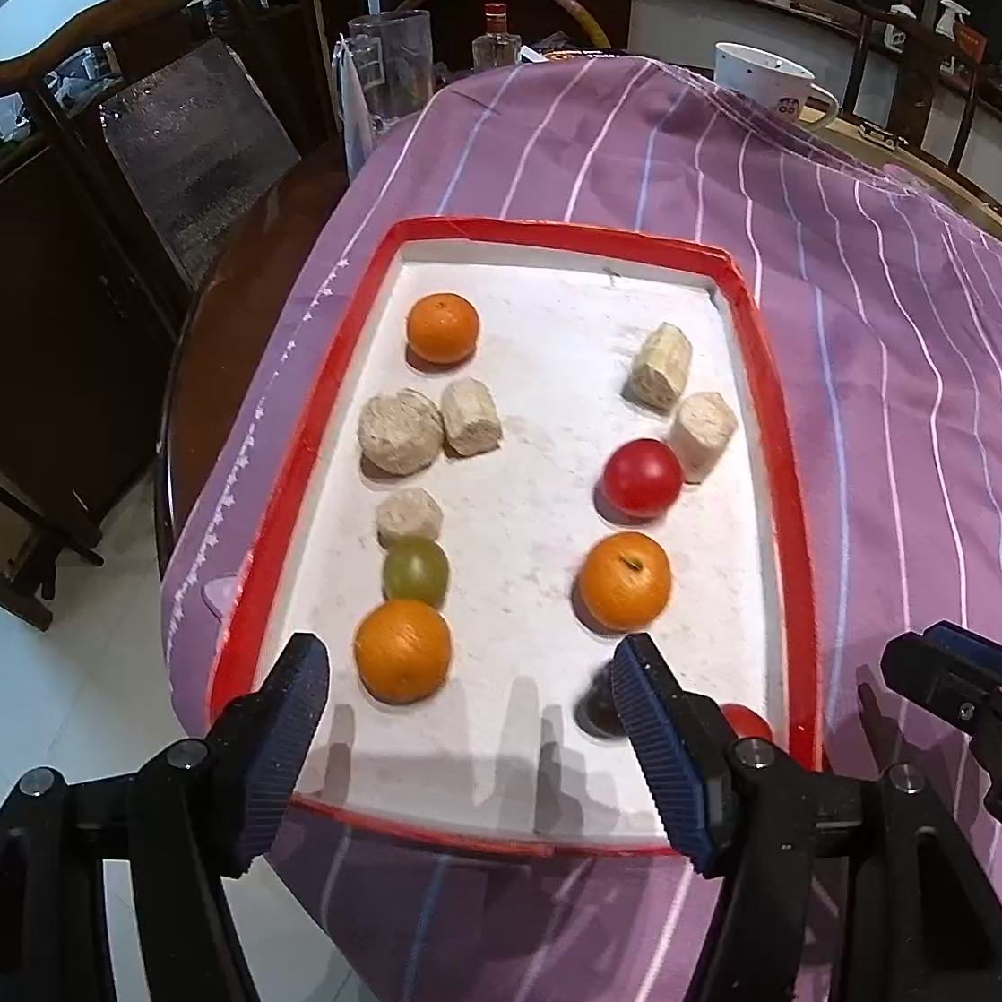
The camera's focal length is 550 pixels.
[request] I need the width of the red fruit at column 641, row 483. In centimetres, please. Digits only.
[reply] 3.1
